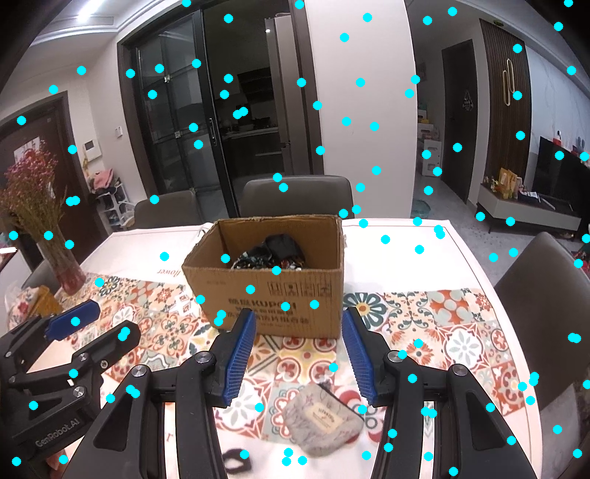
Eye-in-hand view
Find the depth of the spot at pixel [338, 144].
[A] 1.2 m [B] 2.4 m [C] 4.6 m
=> [A] 1.2 m
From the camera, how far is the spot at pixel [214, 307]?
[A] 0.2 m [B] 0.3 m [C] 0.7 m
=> [B] 0.3 m
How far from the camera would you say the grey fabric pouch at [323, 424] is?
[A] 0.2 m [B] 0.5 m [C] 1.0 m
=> [A] 0.2 m
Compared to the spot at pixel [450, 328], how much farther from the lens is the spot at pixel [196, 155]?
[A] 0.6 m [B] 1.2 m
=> [B] 1.2 m
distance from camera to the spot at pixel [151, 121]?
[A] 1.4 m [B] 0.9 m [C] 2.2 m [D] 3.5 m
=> [A] 1.4 m
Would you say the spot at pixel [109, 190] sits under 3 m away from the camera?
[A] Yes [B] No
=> [A] Yes
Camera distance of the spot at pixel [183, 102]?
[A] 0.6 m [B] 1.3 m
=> [B] 1.3 m
